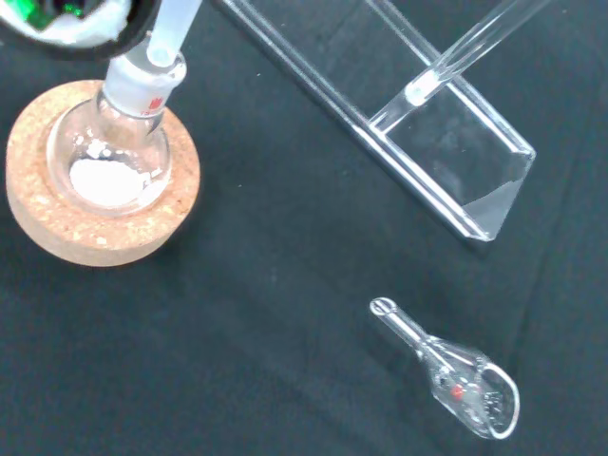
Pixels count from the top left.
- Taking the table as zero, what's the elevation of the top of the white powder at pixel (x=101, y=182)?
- about 43 millimetres
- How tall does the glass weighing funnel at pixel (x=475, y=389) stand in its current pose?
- about 30 millimetres
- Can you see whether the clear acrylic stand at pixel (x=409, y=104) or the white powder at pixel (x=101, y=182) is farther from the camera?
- the clear acrylic stand
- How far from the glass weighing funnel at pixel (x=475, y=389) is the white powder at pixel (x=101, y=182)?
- about 217 millimetres
